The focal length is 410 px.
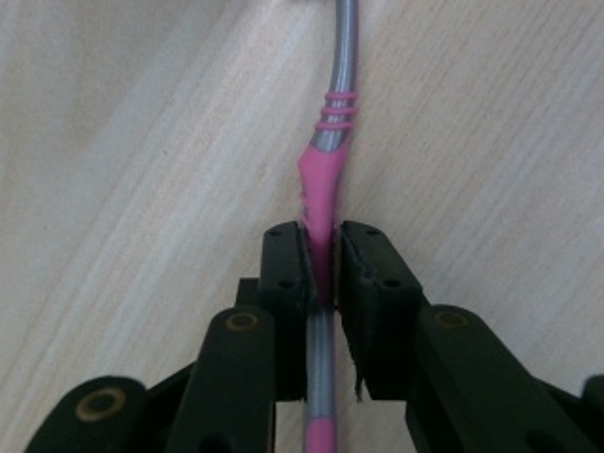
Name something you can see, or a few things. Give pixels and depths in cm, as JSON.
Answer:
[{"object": "toothbrush", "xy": [321, 202], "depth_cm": 9.1}, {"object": "table", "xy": [78, 189], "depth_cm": 11.1}]

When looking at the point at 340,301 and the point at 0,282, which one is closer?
the point at 340,301

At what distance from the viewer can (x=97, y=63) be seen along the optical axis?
10.5 cm

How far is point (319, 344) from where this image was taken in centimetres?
9.4

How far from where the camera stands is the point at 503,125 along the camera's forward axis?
10.4cm

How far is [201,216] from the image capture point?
111mm

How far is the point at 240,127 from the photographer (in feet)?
0.349

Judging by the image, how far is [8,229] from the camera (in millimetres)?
113

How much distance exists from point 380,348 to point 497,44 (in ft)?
0.260

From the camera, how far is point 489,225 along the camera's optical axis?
0.355ft

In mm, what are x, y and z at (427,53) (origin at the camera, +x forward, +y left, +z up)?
(102, -31, 43)

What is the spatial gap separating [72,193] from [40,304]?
3.5 centimetres

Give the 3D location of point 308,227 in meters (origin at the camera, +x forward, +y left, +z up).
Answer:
(0.093, -0.001, 0.000)

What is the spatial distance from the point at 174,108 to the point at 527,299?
0.349ft

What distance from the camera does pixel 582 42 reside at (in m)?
0.100

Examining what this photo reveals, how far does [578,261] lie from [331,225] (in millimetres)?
68
